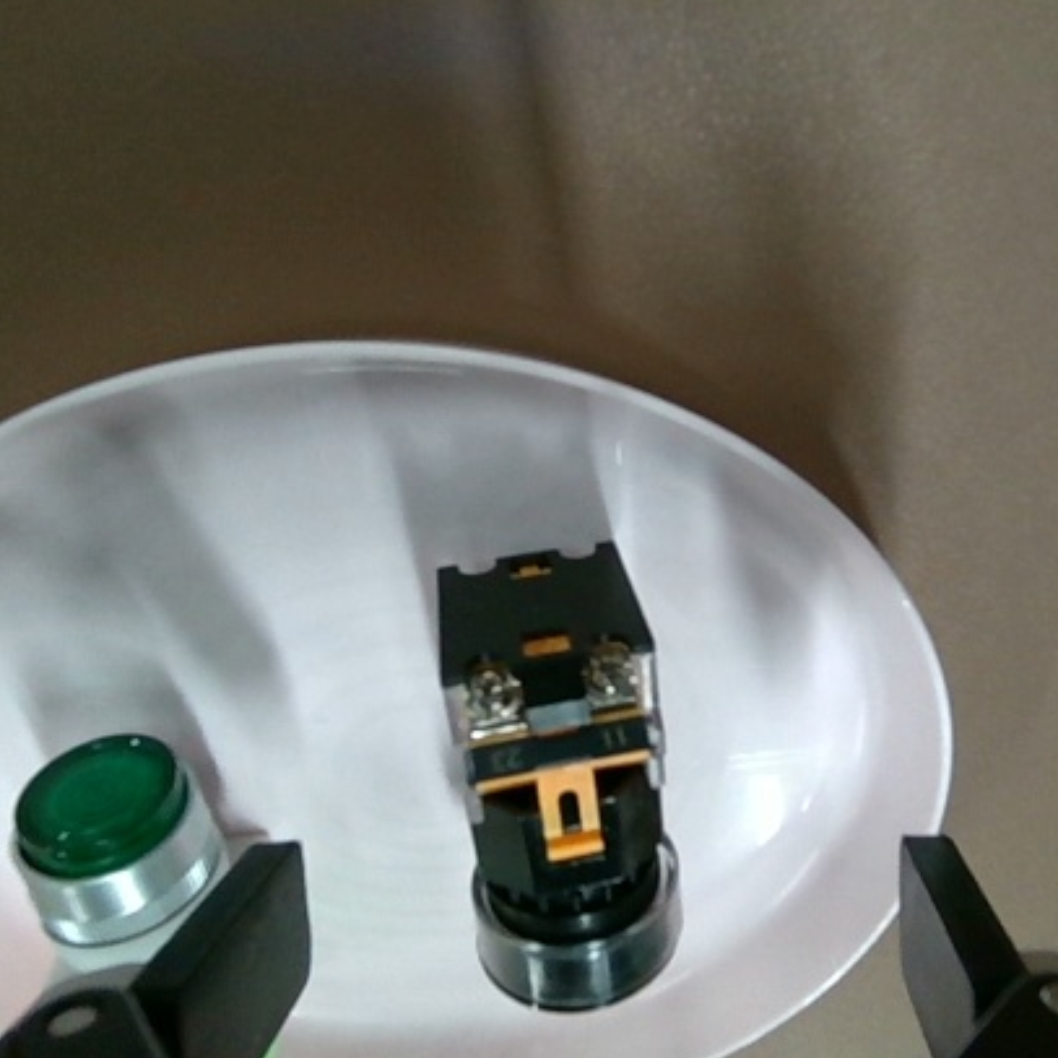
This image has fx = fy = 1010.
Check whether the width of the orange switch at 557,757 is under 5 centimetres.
yep
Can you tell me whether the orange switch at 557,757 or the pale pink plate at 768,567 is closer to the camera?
the orange switch
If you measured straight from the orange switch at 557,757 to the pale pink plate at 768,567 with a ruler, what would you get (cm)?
about 4.5 centimetres
